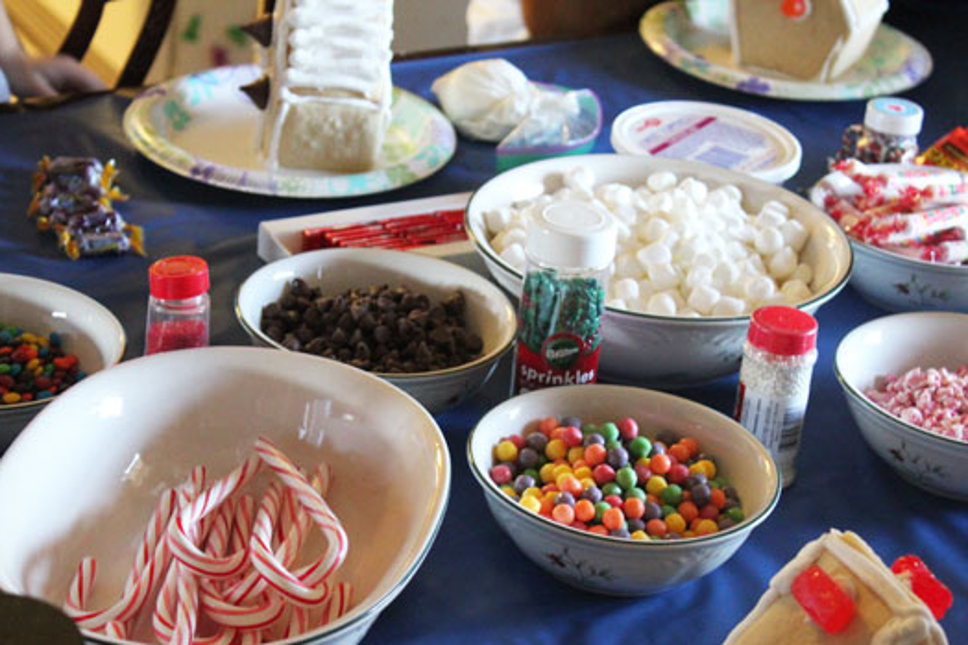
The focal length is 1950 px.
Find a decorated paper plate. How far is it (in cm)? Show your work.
Pixel: (231, 128)
Edge pixels: (124, 124), (446, 158)
Apparent size = √((446 − 124)² + (158 − 124)²) = 324 px
True size ≈ 23.3 cm
Distance = focal length × true size ÷ apparent size = 1950 × 23.3 ÷ 324 = 140.2 cm
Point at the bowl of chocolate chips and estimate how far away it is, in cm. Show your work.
Pixel: (385, 316)
Edge pixels: (241, 287), (510, 342)
Apparent size = √((510 − 241)² + (342 − 287)²) = 275 px
True size ≈ 15.7 cm
Distance = focal length × true size ÷ apparent size = 1950 × 15.7 ÷ 275 = 111.3 cm
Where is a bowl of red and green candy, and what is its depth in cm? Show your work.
Pixel: (619, 485)
Edge pixels: (468, 459), (771, 507)
Apparent size = √((771 − 468)² + (507 − 459)²) = 307 px
True size ≈ 15.7 cm
Distance = focal length × true size ÷ apparent size = 1950 × 15.7 ÷ 307 = 99.7 cm
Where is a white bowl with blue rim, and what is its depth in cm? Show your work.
Pixel: (649, 331)
Edge pixels: (464, 220), (826, 302)
Apparent size = √((826 − 464)² + (302 − 220)²) = 371 px
True size ≈ 21.2 cm
Distance = focal length × true size ÷ apparent size = 1950 × 21.2 ÷ 371 = 111.4 cm
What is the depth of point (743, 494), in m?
1.000
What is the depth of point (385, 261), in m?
1.166
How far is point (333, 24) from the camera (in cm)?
131.4
